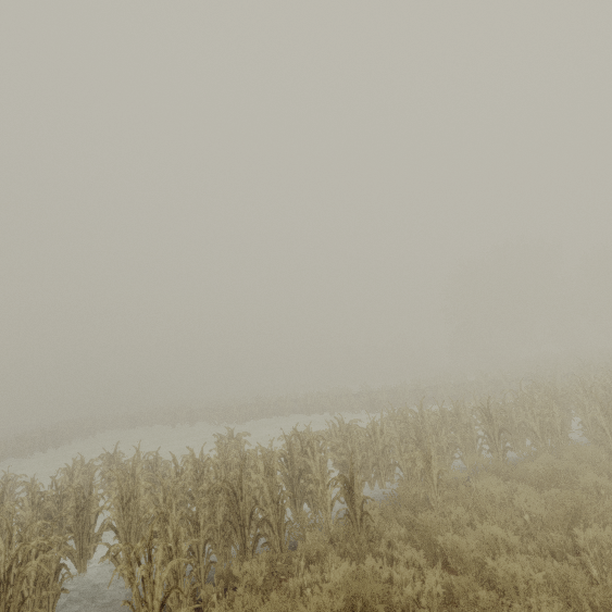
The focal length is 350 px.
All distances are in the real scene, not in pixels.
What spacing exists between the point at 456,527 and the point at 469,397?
1651cm

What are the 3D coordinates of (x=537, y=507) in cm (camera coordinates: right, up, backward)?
(422, -370, -655)

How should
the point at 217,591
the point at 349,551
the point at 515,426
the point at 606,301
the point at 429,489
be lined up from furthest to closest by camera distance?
the point at 606,301, the point at 515,426, the point at 429,489, the point at 349,551, the point at 217,591

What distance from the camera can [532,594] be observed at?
443cm

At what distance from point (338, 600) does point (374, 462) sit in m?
5.65

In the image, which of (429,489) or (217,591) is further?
(429,489)

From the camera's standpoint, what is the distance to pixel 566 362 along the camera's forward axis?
28.9 m

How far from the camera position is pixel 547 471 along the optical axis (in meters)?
7.37

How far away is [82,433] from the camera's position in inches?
1289

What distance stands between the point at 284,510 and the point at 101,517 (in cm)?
785

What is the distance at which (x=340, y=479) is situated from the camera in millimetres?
5967

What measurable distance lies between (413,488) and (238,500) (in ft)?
12.3

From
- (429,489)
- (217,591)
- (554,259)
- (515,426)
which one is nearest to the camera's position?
(217,591)

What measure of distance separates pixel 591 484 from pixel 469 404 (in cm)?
804

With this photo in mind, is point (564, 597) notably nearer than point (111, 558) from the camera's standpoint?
Yes

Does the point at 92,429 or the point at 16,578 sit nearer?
the point at 16,578

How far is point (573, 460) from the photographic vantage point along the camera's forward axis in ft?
26.2

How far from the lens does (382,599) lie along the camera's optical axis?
4387 mm

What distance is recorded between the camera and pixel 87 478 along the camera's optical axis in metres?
10.8
